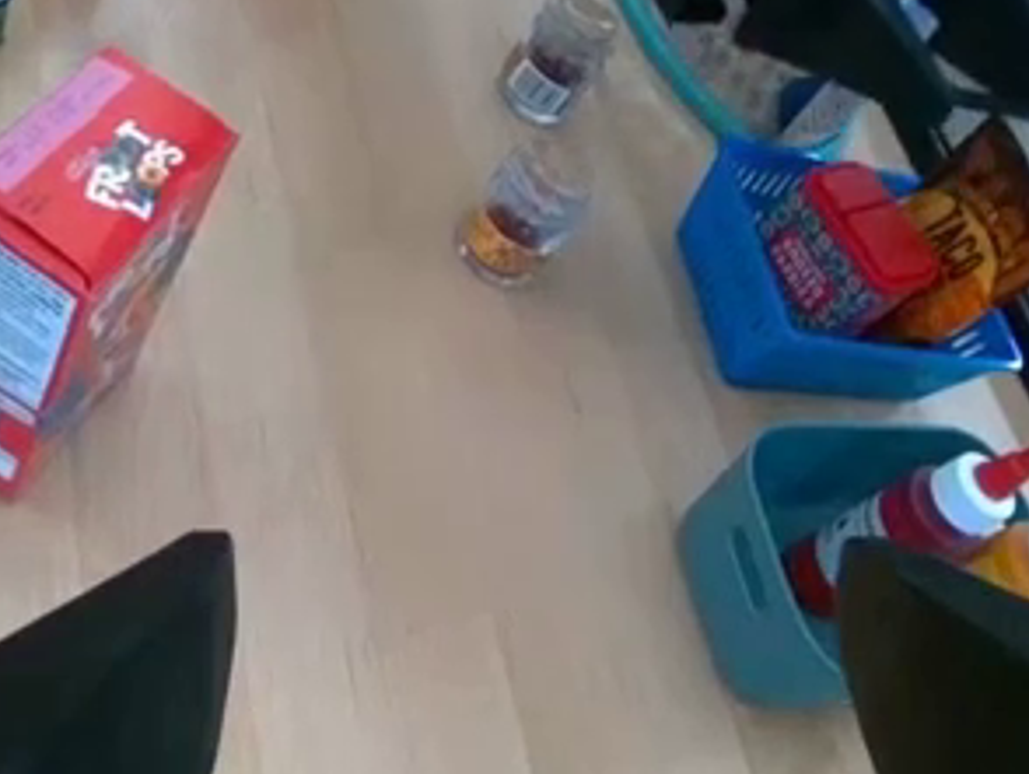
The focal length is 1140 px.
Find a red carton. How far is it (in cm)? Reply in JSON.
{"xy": [71, 208], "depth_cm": 26.9}
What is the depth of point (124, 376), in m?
0.382
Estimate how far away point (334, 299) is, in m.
0.451
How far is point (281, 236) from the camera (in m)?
0.454
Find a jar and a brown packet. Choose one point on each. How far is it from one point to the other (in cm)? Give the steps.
Jar: pixel (561, 54), depth ≈ 53.5 cm
Brown packet: pixel (981, 208), depth ≈ 51.2 cm
Gap across the image ≈ 20.2 cm
Depth gap = 53.5 - 51.2 = 2.3 cm
Straight-line distance = √(gap across the image² + depth gap²) = √(20.2² + 2.3²) = 20.3 cm
